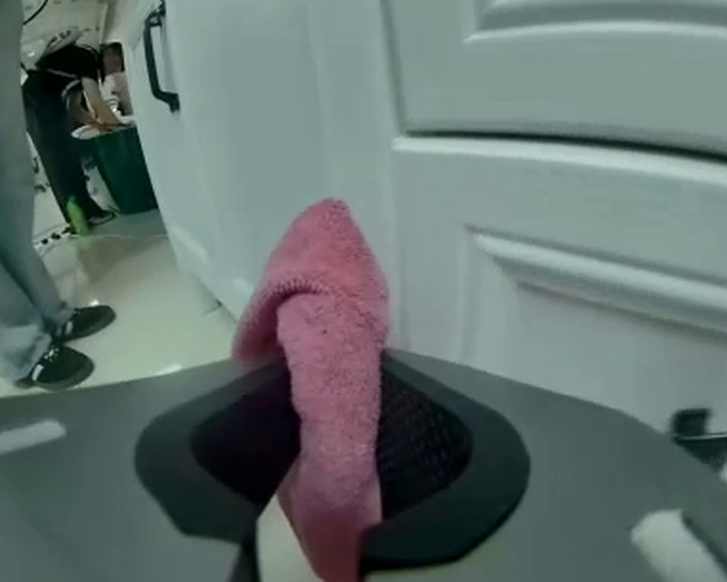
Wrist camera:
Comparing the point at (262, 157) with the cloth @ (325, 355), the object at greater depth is the point at (262, 157).
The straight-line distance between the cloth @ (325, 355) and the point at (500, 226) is 73 millimeters.
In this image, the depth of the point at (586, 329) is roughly 98 millimeters.
